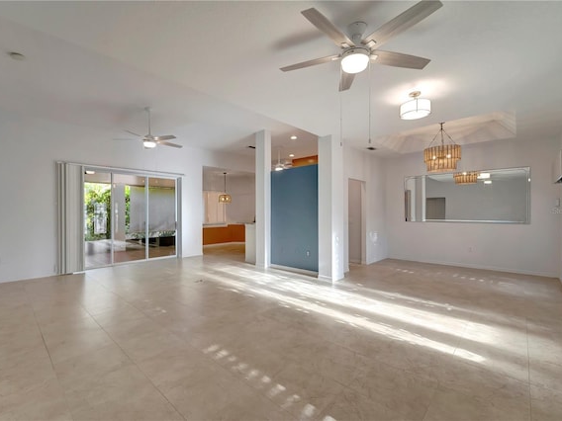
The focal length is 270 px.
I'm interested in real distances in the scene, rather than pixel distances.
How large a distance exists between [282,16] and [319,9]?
0.30 metres

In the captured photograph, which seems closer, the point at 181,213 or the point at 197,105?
the point at 197,105

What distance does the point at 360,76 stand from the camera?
3.23m

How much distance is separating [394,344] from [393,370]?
0.50m

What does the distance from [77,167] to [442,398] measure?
24.4ft

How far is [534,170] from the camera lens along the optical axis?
6.10 meters

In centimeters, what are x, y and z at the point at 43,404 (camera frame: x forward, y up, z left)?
(193, -144, 176)

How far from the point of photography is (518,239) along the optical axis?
247 inches

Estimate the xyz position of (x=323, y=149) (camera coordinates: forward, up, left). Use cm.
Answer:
(565, 127, -86)

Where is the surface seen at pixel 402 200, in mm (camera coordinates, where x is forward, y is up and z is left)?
(7909, 299, -3465)

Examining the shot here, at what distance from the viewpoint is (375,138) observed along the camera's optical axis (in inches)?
246

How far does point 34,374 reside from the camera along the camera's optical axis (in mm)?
2282

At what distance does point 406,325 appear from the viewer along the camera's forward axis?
134 inches

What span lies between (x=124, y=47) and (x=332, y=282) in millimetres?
4837

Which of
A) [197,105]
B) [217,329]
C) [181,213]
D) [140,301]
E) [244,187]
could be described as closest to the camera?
[217,329]

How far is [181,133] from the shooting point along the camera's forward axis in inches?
262

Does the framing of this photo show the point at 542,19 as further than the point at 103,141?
No

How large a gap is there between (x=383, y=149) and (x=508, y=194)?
2929mm

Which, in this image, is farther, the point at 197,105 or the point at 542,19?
the point at 197,105

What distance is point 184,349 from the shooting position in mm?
2741

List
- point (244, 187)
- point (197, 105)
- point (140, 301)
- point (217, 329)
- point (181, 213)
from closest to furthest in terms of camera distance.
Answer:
point (217, 329)
point (140, 301)
point (197, 105)
point (181, 213)
point (244, 187)

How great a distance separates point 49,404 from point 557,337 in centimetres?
498

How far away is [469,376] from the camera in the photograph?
2.40 metres
